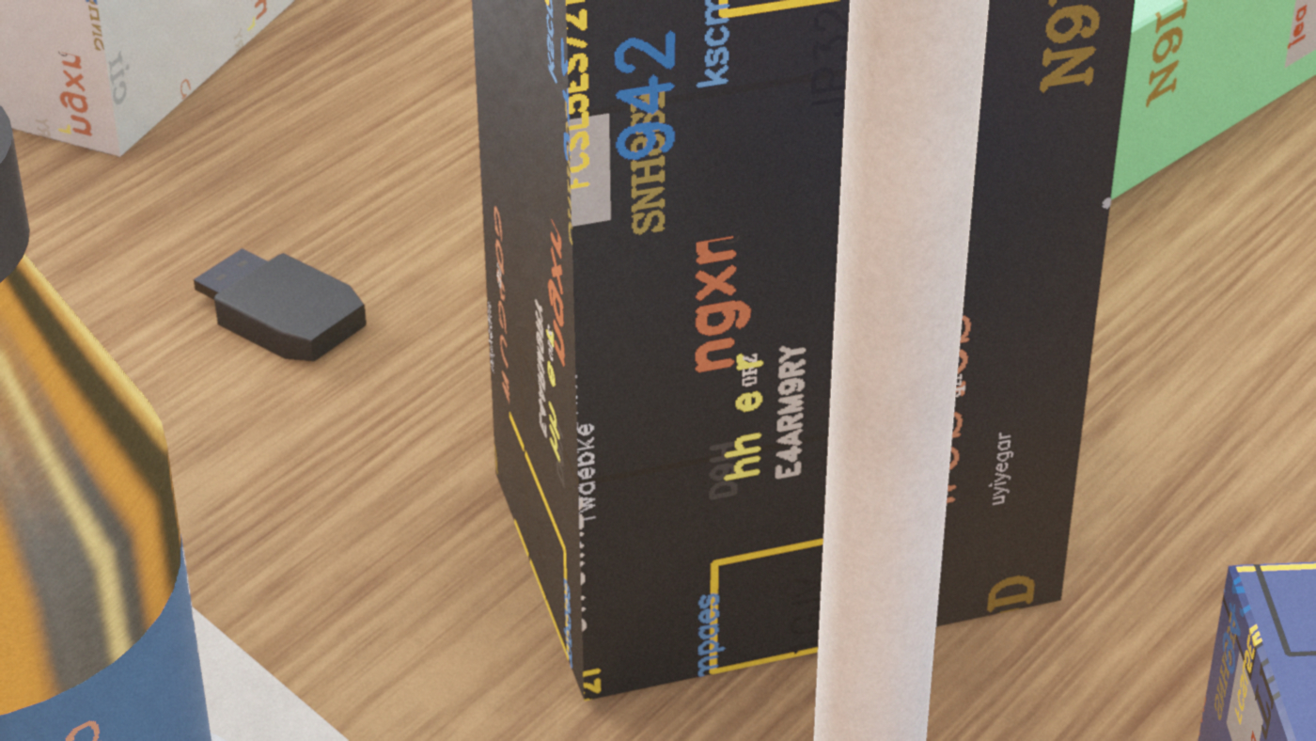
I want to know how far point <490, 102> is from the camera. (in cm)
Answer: 43.5
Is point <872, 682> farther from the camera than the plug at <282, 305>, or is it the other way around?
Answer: plug at <282, 305>
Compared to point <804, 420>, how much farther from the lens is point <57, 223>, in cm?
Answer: 13.9
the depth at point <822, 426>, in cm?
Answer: 42.7
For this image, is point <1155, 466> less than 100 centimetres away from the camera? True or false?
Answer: true
